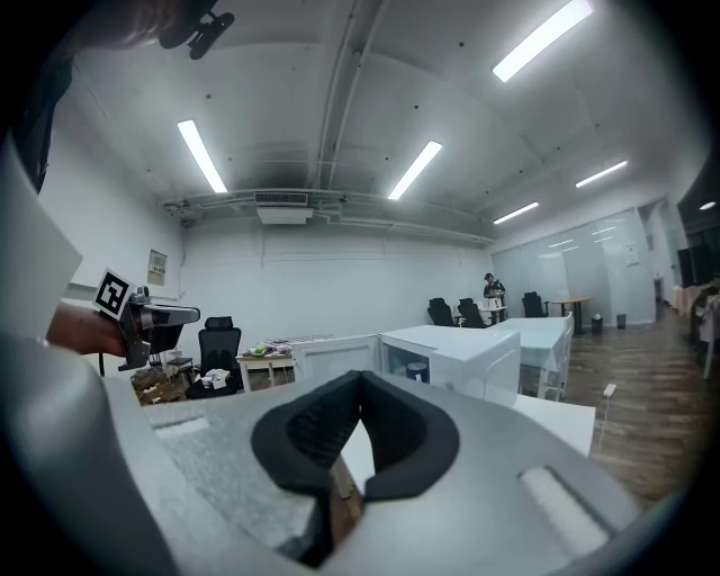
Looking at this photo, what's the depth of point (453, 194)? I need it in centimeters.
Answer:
Around 402.0 centimeters
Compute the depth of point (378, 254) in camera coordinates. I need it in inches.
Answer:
Around 157.5 inches
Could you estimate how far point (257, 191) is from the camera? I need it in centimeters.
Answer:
Around 235.1 centimeters
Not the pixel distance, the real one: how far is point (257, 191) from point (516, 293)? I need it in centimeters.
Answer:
Around 704.3 centimeters
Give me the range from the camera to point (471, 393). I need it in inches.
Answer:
Around 12.5 inches
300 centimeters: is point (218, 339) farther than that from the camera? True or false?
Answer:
False
